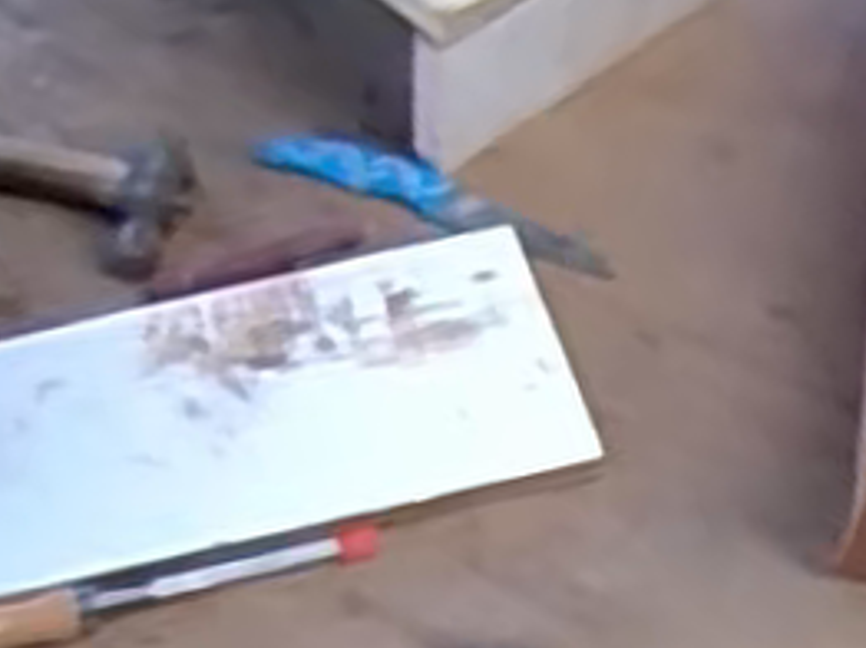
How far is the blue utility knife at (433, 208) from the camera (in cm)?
102.4
